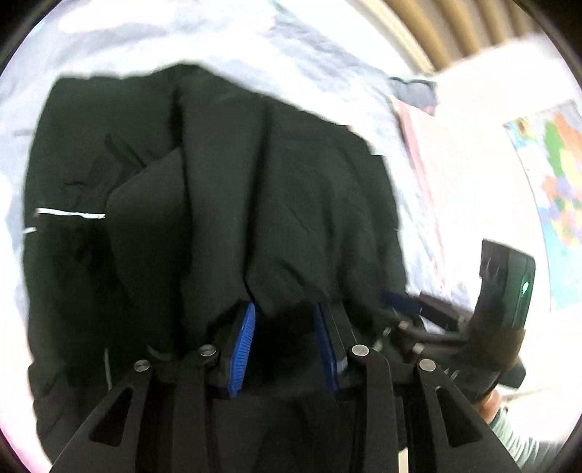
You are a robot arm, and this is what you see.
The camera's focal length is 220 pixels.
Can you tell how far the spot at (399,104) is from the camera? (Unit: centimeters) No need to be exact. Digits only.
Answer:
63
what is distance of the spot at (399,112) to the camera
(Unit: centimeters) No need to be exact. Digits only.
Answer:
63
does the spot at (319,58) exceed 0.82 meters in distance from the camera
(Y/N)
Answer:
N
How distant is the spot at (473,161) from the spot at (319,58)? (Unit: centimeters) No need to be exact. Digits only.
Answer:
75
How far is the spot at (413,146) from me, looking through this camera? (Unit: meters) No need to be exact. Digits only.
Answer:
0.61
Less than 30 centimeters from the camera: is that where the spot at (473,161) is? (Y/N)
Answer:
N
